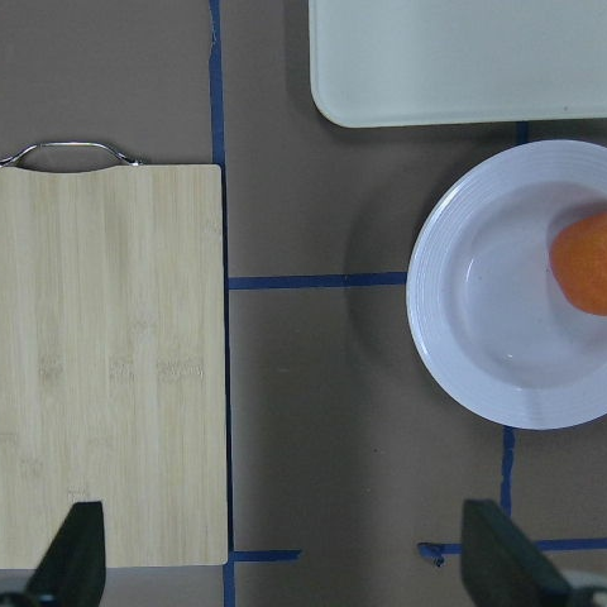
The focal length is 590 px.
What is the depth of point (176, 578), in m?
0.510
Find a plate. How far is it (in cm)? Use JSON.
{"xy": [520, 357], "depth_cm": 47.8}
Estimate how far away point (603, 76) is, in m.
0.456
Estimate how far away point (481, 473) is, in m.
0.502
